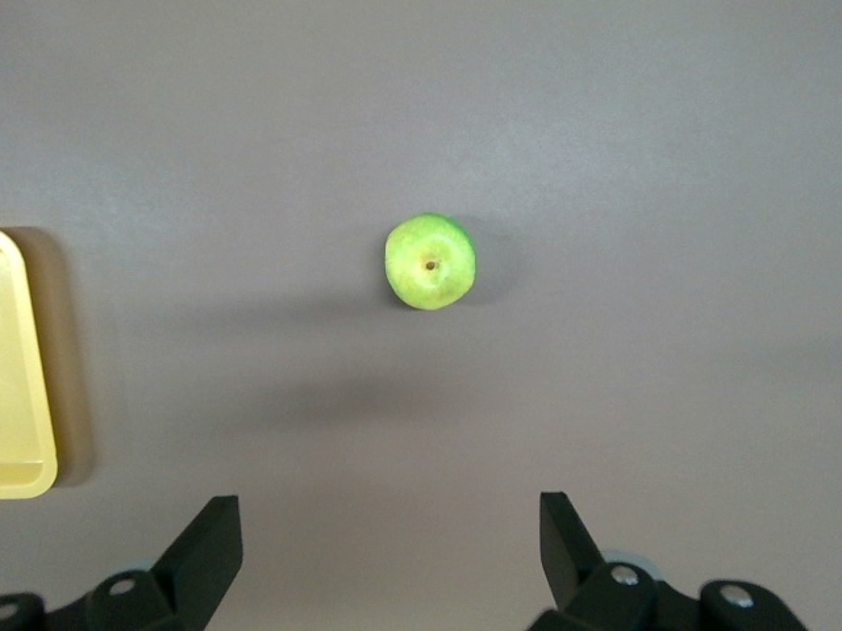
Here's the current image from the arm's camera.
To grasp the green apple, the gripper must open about 0.07 m.
